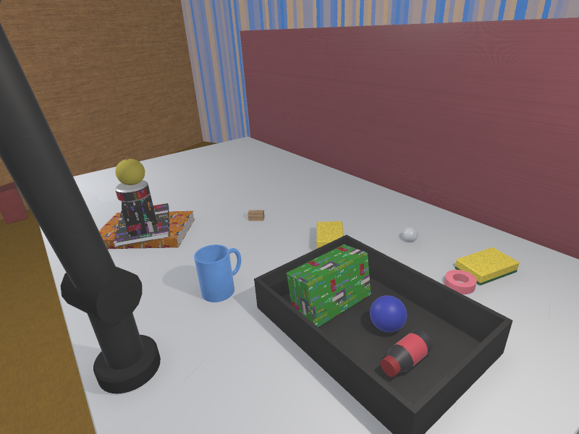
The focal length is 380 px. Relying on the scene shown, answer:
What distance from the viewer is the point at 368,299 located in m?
0.789

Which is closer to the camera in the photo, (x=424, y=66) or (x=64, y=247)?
(x=64, y=247)

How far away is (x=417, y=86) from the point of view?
3.648ft

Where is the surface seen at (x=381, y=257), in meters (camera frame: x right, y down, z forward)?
(0.197, 0.088, 0.806)

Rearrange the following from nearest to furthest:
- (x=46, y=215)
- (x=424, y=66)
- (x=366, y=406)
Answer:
(x=46, y=215), (x=366, y=406), (x=424, y=66)

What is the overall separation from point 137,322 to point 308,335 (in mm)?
366

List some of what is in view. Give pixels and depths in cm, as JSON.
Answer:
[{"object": "box", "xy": [140, 216], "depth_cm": 98.9}, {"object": "block", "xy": [255, 215], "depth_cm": 112.7}, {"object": "ball", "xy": [388, 314], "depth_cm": 66.8}]

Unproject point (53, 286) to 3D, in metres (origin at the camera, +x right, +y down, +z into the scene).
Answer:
(-1.458, 0.426, 2.317)

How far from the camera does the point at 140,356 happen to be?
0.634 meters

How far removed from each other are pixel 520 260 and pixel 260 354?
0.650 meters

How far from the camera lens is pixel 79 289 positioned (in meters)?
0.541

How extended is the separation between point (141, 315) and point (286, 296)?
30.7 cm

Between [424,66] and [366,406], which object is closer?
[366,406]

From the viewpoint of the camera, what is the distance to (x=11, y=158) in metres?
0.426

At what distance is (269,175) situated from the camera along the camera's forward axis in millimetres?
1473

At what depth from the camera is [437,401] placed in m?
0.518

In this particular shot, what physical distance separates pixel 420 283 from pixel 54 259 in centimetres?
92.0

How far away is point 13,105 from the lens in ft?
1.326
